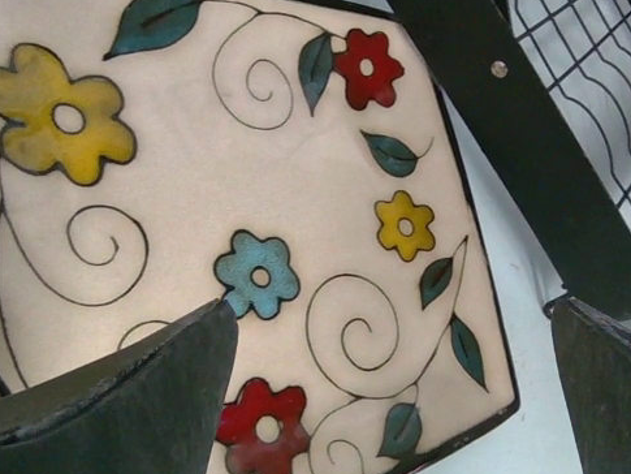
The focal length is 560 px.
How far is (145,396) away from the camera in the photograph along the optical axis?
102mm

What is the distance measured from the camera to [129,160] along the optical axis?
8.28 inches

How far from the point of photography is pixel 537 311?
1.031 ft

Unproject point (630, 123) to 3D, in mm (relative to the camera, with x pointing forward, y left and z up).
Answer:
(384, -232, 84)

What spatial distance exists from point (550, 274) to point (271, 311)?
194 millimetres

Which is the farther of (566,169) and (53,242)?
(566,169)

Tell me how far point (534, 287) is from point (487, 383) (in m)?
0.085

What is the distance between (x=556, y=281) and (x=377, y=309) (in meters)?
0.146

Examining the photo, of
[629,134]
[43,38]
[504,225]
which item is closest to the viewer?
[43,38]

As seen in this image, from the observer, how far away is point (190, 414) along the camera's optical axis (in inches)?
4.81

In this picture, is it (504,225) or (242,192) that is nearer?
(242,192)

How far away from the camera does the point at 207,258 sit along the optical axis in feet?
0.709

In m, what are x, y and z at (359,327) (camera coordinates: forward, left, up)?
(0.240, -0.020, -0.039)

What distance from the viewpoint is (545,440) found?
0.291m

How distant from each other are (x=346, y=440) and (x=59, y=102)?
159mm

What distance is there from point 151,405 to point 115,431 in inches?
0.50

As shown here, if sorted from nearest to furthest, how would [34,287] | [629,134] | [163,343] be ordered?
1. [163,343]
2. [34,287]
3. [629,134]

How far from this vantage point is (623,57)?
15.97 inches

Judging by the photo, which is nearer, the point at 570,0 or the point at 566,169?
the point at 566,169

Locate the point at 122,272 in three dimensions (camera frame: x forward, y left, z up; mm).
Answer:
(199, 64, -12)

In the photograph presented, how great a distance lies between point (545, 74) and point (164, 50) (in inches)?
9.38

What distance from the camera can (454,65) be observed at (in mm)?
272

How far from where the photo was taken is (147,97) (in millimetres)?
220
